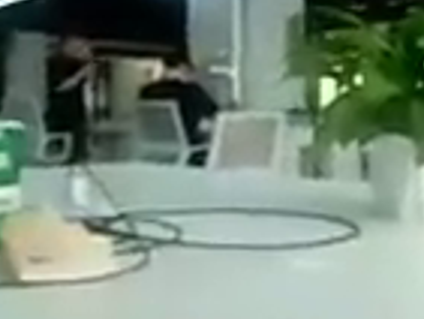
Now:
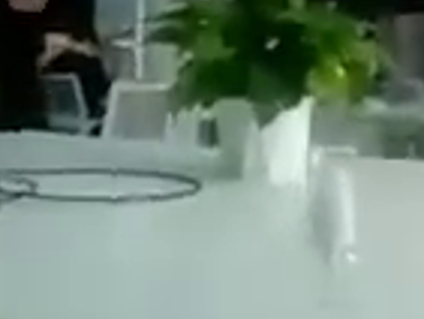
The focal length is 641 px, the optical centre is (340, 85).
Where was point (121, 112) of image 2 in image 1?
[227, 141]
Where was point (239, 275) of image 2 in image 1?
out of view
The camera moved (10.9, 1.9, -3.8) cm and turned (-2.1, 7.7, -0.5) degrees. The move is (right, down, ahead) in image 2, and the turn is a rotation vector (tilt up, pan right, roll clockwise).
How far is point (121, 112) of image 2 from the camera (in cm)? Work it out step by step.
In image 1: (227, 141)
Lens distortion: too large to triangulate
Depth ≈ 278.5 cm
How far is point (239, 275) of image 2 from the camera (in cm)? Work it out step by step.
In image 1: out of view, so can't triangulate
Depth ≈ 48.7 cm
